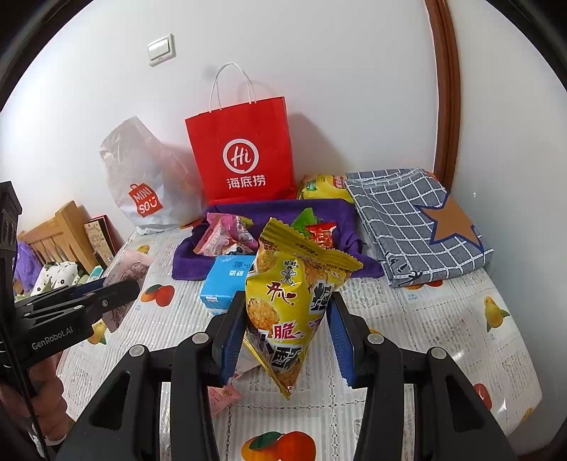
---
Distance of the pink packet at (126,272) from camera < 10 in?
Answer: Yes
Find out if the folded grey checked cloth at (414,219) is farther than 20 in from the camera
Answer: No
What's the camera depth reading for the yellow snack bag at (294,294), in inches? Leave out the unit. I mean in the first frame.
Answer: 3.6
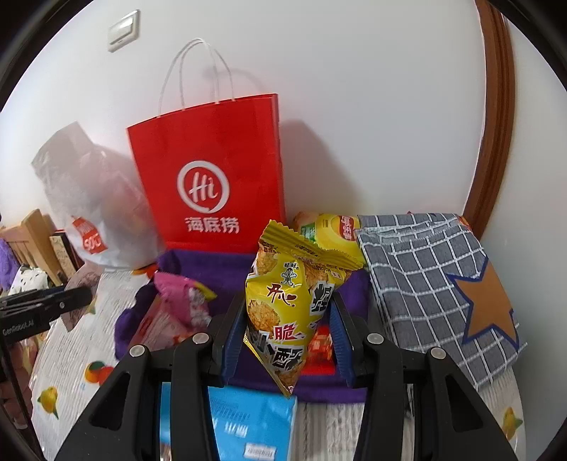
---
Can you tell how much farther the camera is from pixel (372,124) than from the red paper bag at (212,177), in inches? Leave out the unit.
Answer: 2.2
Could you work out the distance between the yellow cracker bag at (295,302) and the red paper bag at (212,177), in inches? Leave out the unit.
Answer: 9.6
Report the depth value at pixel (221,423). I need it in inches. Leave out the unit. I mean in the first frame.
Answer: 7.3
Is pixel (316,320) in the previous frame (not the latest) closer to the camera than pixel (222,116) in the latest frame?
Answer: Yes
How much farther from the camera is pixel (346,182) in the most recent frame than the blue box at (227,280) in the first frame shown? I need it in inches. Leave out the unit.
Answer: 4.4
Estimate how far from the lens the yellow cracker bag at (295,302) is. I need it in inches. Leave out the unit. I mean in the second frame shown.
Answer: 3.6
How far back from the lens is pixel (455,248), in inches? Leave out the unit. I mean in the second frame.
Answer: 12.3
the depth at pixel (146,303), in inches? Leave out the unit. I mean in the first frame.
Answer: 13.5
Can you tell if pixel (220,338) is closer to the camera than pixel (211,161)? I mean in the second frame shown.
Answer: Yes
